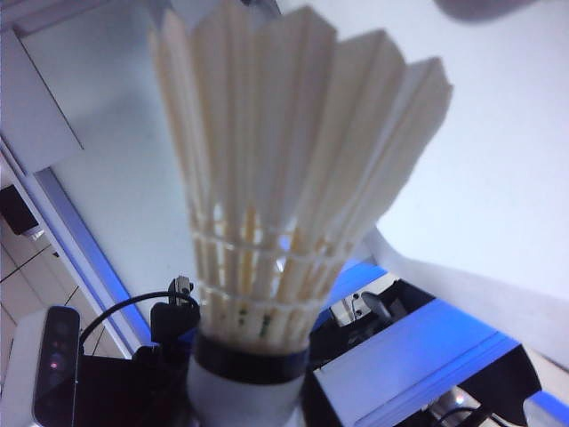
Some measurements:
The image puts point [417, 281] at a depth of 61.3cm.
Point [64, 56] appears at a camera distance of 59.6cm.
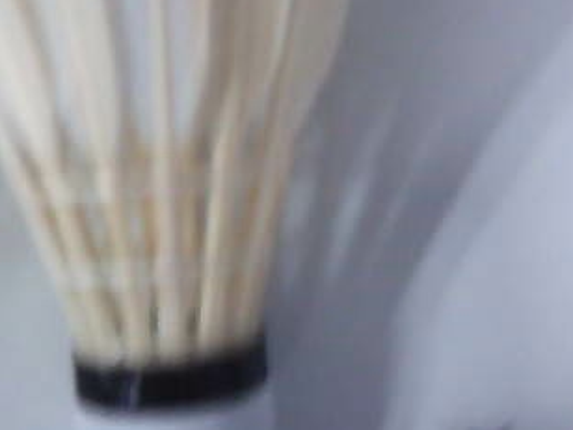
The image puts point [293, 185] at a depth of 13.5cm.
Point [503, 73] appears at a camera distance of 13.8cm.
